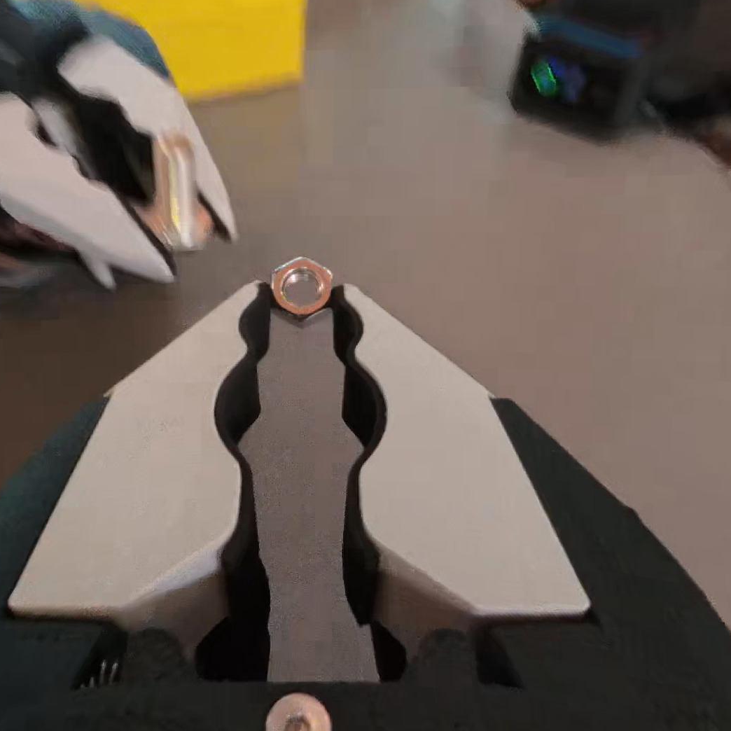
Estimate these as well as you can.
what depth is the spot at pixel x=374, y=428 at
102 mm, roughly.
What's the distance to the spot at pixel x=498, y=404 from the camera position?
That's 98 mm.
What's farther from the viewpoint: the spot at pixel x=102, y=618 or the spot at pixel x=587, y=268?
The spot at pixel x=587, y=268 sits farther back.
Along the viewing direction, how far away is the spot at pixel x=638, y=213?
Its depth is about 326 mm.
I'd like the distance from the camera to the spot at pixel x=475, y=124.
Its depth is about 371 mm.
